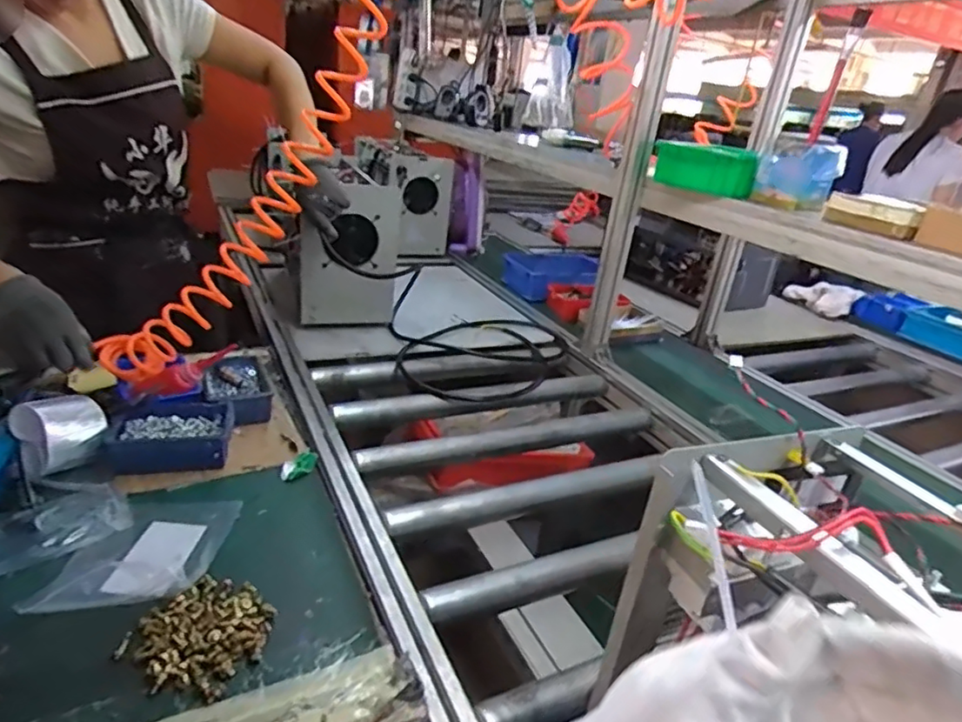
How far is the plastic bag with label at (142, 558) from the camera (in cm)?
64.0
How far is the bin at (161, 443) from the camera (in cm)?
78.9
